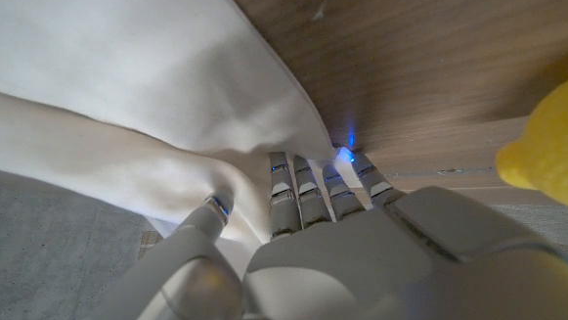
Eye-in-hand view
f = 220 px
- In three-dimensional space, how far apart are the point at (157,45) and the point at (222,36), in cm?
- 2.8 cm
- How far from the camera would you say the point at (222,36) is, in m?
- 0.084 m
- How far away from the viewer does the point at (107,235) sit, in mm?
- 836 mm
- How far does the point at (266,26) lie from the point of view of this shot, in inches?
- 3.2 in
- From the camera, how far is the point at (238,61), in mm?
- 94 mm
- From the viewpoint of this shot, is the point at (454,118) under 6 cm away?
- nope
